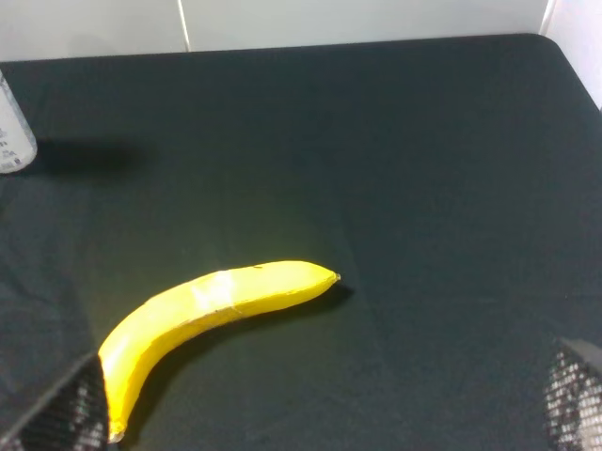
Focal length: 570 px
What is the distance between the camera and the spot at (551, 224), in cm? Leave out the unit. 49.5
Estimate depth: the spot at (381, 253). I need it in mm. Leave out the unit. 471
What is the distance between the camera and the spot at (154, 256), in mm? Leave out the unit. 462
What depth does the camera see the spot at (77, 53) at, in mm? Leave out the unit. 661
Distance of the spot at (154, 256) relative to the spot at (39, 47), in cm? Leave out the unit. 34.2
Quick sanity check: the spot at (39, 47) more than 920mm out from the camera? nope
